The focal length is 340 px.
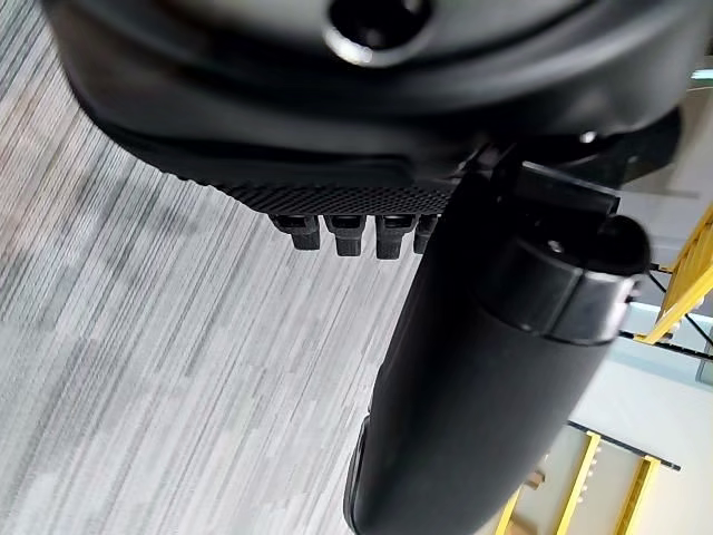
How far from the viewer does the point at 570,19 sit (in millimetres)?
39

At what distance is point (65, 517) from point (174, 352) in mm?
366

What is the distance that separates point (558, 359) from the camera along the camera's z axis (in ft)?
0.232

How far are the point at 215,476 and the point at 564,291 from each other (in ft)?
3.759

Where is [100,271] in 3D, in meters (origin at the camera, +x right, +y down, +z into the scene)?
(-0.471, -0.017, 0.586)

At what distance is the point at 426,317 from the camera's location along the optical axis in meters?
0.087

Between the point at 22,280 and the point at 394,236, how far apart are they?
2.096 feet

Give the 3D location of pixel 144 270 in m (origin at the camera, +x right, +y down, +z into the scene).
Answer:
(-0.433, -0.021, 0.642)

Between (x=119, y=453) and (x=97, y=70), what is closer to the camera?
(x=97, y=70)

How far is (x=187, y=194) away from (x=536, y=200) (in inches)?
28.91

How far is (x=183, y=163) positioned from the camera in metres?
0.066

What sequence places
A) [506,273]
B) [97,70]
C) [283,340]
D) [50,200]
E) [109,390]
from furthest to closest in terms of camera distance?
[283,340] → [109,390] → [50,200] → [506,273] → [97,70]

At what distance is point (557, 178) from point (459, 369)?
1.86 inches

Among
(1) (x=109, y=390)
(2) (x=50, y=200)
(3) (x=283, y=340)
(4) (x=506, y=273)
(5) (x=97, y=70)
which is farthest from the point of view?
(3) (x=283, y=340)

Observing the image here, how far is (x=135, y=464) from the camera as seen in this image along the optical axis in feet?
2.452

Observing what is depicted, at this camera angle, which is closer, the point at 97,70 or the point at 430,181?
the point at 97,70

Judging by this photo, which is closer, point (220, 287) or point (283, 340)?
point (220, 287)

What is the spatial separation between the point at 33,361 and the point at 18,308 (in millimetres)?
98

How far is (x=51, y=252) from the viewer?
52.6cm

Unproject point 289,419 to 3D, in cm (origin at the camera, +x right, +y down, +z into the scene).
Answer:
(-28.5, 46.8, 114.8)

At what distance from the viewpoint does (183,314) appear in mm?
730

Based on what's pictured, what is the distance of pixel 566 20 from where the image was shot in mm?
39

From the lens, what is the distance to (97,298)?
0.595 m
